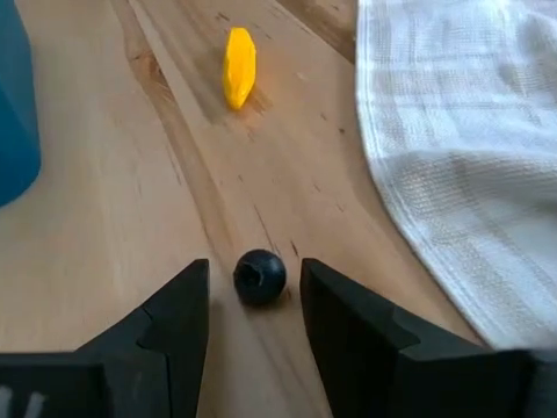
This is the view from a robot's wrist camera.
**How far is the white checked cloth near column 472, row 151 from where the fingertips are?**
Roughly 83 millimetres.

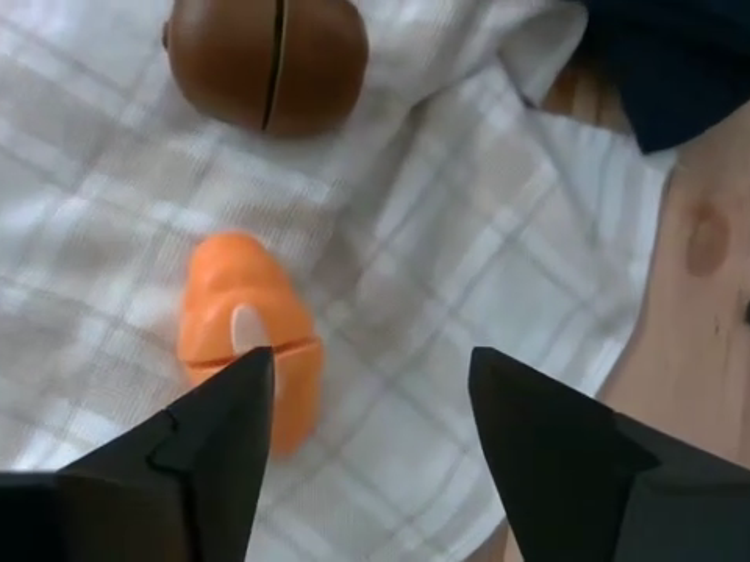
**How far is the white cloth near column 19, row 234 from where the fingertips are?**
Roughly 133 millimetres.

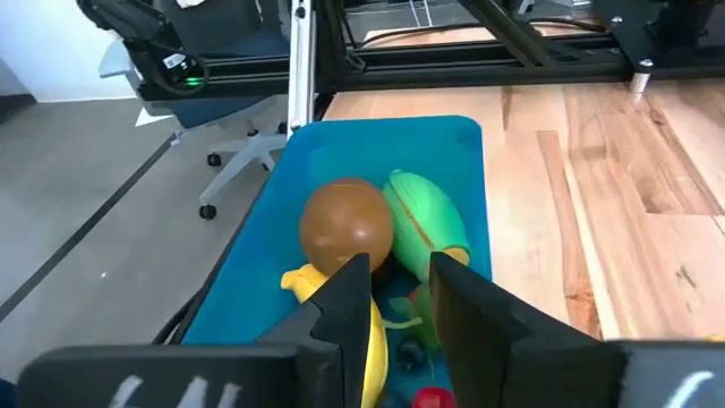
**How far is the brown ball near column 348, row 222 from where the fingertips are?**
Roughly 82 millimetres.

